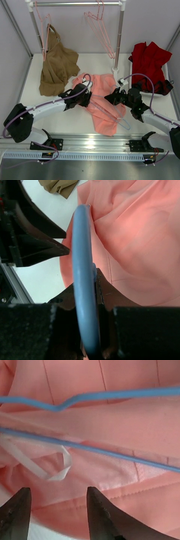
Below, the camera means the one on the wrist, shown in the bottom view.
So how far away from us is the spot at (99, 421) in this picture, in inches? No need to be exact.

It's 6 in away.

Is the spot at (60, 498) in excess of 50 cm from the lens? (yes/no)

No

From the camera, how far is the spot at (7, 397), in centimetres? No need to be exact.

Roughly 16 cm from the viewpoint.

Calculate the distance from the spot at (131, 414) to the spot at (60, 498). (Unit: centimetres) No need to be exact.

I get 9 cm.

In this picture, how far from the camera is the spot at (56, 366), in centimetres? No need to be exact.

17 cm, roughly.

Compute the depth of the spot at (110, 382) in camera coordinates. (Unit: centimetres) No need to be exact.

19 cm.

